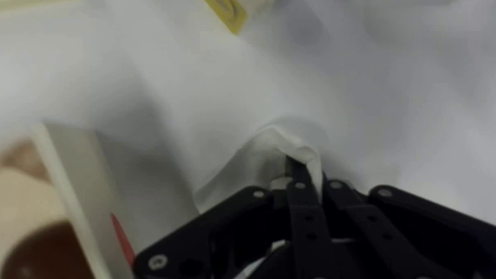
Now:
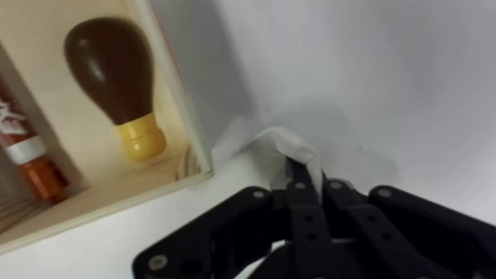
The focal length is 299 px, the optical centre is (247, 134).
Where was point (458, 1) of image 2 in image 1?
[422, 109]
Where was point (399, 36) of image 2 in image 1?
[374, 155]
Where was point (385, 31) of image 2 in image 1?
[360, 153]
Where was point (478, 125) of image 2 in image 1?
hidden
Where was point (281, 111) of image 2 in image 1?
hidden
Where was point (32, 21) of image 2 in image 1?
out of view
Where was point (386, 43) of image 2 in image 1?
[363, 165]
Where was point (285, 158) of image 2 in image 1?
on the gripper
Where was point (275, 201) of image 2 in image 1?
on the gripper
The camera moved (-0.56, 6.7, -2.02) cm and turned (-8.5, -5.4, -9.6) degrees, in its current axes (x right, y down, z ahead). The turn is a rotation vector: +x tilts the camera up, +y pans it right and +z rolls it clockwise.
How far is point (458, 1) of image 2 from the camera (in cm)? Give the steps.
Same point in image 1: (422, 109)
Lens distortion: small
Without the rotation = (422, 109) rotated by (8.5, 5.4, 9.6) degrees = (471, 95)
Parallax in y = 95 − 1 = 94 px
Pixels from centre = 95 − 134 = -39 px
Depth = (focal length × move down − pixels from centre × move ahead) / parallax = (299 × 6.7 − (-39) × (-2.02)) / 94 = (2003.3 − 78.78) / 94 = 1924.52 / 94 = 20.5 cm
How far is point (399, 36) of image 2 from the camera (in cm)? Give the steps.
Same point in image 1: (374, 155)
Lens distortion: small
Without the rotation = (374, 155) rotated by (8.5, 5.4, 9.6) degrees = (406, 135)
Parallax in y = 135 − 36 = 99 px
Pixels from centre = 135 − 134 = 1 px
Depth = (focal length × move down − pixels from centre × move ahead) / parallax = (299 × 6.7 − 1 × (-2.02)) / 99 = (2003.3 − (-2.02)) / 99 = 2005.32 / 99 = 20.3 cm
